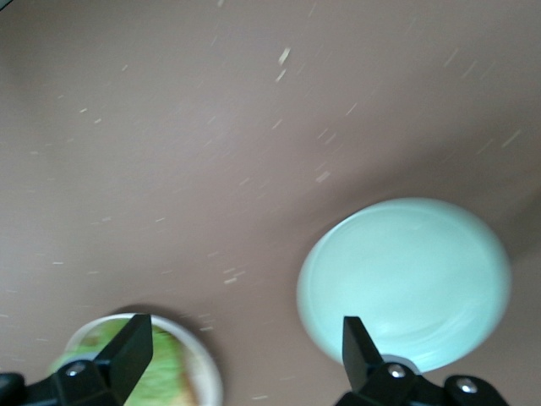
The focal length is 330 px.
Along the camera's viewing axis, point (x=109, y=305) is 17 in out.
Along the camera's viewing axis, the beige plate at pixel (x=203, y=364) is 16 in out.
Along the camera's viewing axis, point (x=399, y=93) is 12 in out.
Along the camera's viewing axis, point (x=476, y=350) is 15 in out.
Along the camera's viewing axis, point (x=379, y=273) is 14 in out.
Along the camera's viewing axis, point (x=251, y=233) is 14 in out.
